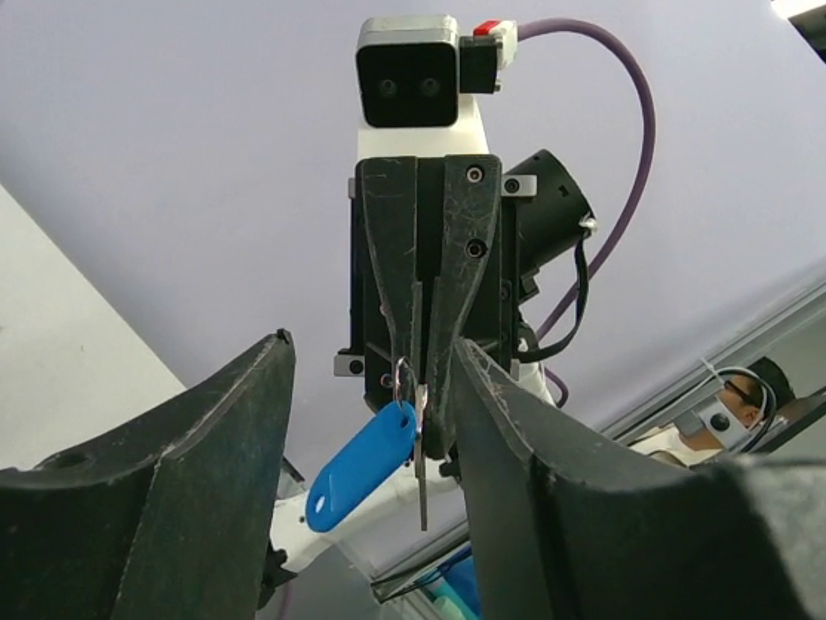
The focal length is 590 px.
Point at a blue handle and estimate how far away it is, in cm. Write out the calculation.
Position in the image: (380, 448)
Edges: (308, 517), (415, 414)
Size in pixels = √((415 - 308)² + (517 - 414)²) = 149 px
True size ≈ 4.2 cm
Distance from the camera = focal length · true size / size in pixels = 590 · 4.2 / 149 = 16.6 cm
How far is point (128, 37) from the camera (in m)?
0.819
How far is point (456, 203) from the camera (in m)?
0.224
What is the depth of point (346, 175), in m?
0.815
